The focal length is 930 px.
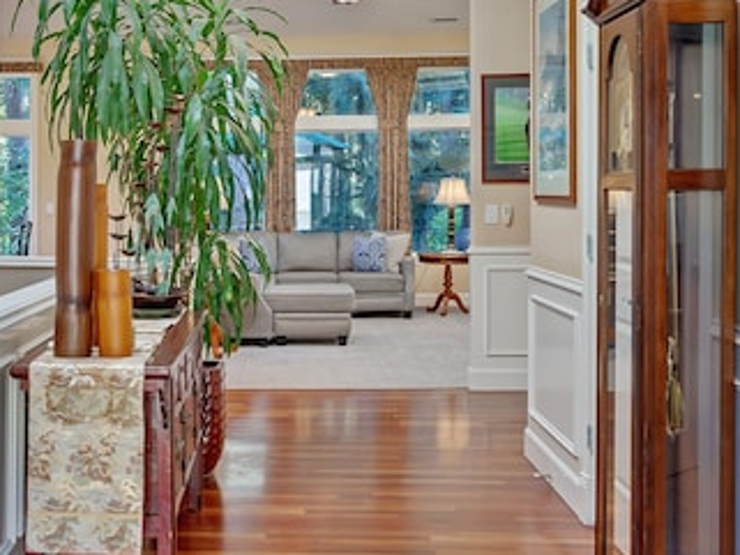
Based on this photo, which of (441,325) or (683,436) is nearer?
(683,436)

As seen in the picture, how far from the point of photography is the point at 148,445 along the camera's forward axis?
2.47 meters

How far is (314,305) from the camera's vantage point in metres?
8.09

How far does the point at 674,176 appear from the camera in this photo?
2.36 metres

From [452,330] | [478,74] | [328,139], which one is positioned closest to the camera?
[478,74]

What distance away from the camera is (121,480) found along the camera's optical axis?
239cm

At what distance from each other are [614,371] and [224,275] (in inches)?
56.3

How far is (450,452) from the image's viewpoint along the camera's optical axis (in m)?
4.57

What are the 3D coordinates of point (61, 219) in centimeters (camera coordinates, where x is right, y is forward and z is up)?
(-83, 239, 15)

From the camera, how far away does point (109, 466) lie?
7.81ft

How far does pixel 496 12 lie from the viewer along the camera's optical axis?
19.9ft

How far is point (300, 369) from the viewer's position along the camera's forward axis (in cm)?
674

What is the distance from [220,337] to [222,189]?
73cm

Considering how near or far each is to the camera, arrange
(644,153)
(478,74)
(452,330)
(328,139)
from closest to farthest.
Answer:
(644,153)
(478,74)
(452,330)
(328,139)

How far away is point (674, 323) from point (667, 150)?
0.43 metres

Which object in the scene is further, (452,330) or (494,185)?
(452,330)

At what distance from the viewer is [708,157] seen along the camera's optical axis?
2.39 m

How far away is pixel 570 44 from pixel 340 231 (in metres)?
7.20

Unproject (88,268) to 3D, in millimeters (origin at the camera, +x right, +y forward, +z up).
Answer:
(-760, 2434, 24)

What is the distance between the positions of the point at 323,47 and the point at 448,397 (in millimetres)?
6463

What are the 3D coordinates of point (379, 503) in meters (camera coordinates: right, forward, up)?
(0.03, 3.75, -0.89)

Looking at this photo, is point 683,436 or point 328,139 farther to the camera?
point 328,139

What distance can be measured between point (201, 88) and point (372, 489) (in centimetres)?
185
